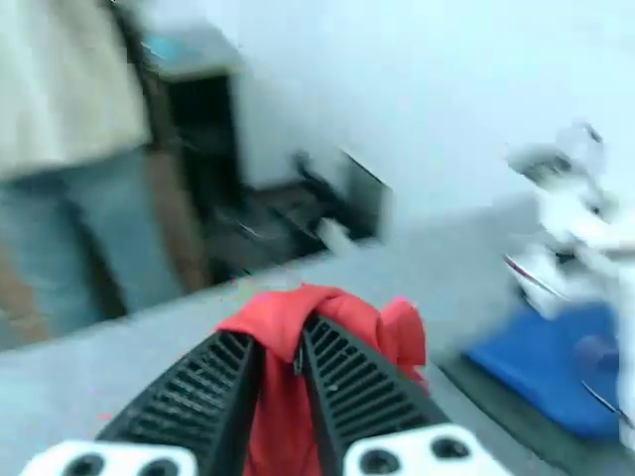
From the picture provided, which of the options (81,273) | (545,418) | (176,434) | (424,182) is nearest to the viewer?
(176,434)

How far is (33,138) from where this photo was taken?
816 millimetres

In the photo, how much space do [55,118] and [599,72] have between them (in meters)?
0.956

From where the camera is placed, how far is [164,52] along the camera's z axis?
1578mm

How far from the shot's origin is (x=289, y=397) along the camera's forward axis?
12.4cm

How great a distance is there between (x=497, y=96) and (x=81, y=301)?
1.063 meters

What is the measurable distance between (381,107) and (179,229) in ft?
2.390

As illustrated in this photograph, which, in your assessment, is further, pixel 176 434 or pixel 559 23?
pixel 559 23

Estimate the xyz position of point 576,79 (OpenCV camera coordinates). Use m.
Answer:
(0.485, -0.277, 0.812)

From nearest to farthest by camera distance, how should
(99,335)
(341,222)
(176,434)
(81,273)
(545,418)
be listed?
(176,434) → (545,418) → (99,335) → (81,273) → (341,222)

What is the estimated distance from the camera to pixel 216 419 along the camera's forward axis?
86mm

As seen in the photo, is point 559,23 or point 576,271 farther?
point 559,23

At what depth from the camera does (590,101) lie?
0.805m

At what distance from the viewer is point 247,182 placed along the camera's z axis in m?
2.070

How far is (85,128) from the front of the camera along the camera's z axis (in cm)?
85.6

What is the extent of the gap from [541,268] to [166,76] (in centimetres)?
134.3

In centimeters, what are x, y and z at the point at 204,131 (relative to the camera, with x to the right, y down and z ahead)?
(-39.5, -40.0, 175.7)

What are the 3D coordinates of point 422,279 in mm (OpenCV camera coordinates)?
(157, 61, 612)

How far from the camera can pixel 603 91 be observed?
783mm

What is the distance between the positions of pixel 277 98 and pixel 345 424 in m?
1.801

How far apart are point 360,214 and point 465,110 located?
0.646 metres

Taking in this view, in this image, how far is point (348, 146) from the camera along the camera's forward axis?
60.82 inches

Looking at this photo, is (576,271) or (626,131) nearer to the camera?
(576,271)
